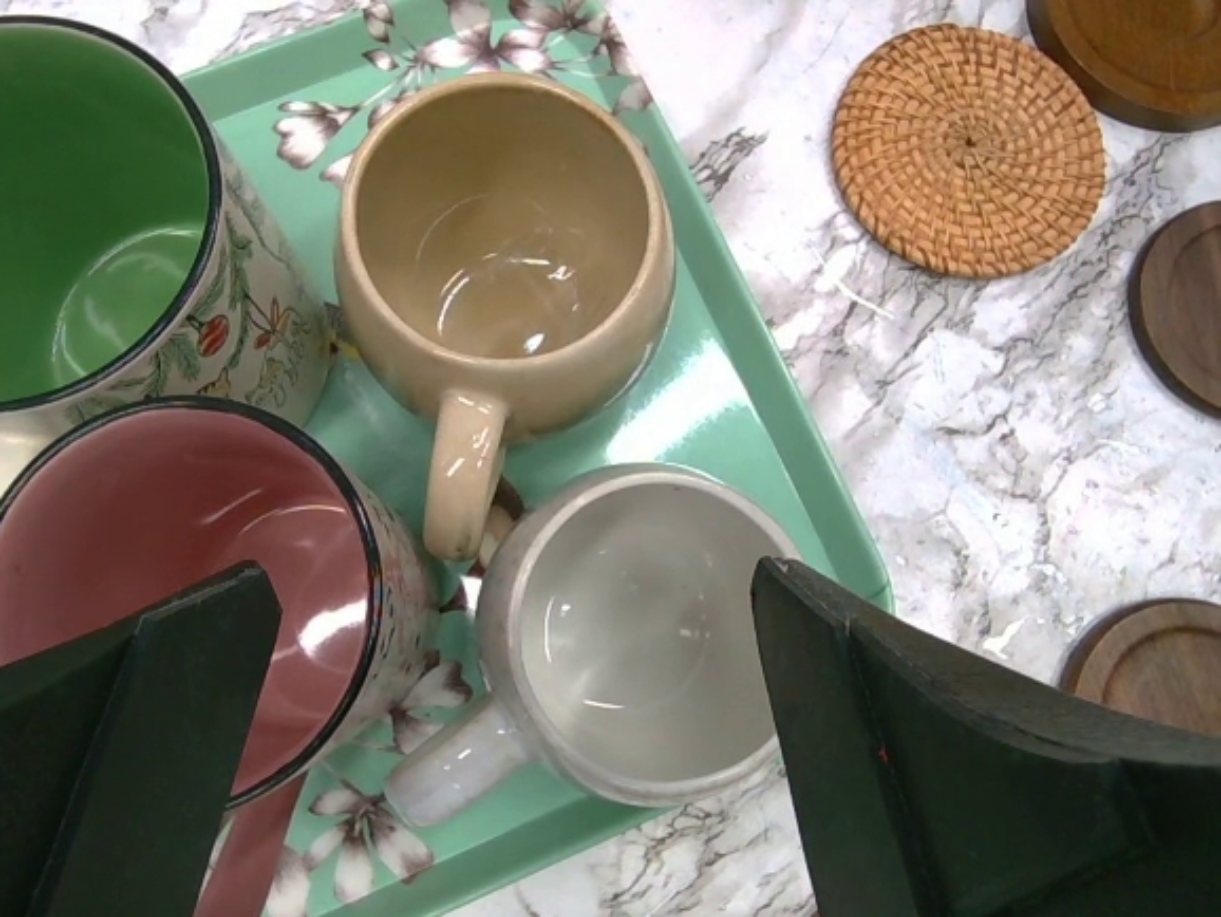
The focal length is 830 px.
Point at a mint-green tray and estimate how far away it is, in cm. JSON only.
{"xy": [717, 406], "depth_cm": 30.1}
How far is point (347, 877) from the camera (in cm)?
27.1
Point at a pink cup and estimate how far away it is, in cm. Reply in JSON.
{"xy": [172, 491], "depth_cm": 20.6}
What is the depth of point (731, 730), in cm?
21.6
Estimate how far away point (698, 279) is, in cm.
30.8
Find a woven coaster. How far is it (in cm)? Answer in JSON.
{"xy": [964, 138], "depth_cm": 32.0}
